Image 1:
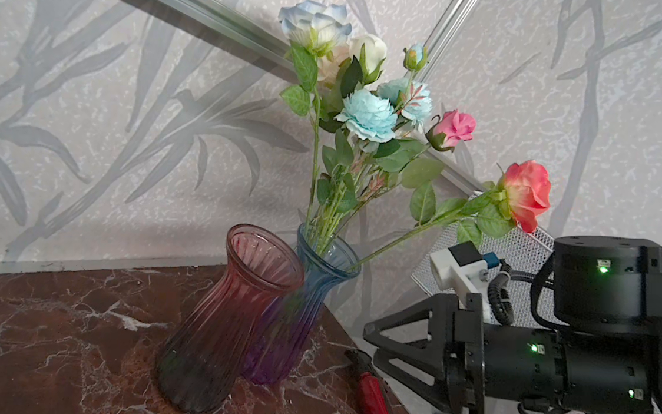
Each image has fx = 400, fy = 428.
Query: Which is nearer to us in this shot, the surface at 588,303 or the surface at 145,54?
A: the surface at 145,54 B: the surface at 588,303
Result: B
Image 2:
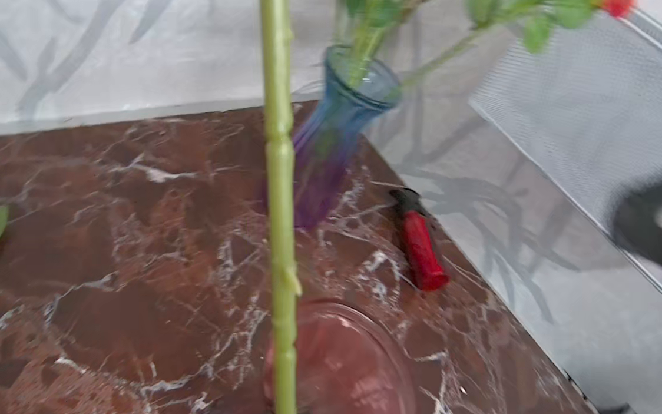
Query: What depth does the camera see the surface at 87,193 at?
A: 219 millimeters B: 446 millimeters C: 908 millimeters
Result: B
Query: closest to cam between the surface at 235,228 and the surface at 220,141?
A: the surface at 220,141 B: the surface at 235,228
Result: B
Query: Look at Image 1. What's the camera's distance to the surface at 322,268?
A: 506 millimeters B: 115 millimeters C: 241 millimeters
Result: A
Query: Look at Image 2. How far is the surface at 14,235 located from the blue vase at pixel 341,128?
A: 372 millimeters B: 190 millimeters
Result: A
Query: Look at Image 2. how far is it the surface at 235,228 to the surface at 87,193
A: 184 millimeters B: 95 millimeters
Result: A
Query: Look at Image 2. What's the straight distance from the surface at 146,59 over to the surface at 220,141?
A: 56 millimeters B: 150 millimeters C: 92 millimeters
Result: B
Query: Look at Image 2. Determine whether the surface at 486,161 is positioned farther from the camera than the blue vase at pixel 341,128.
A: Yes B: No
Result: A
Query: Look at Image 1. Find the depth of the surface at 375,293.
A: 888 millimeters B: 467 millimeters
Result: A
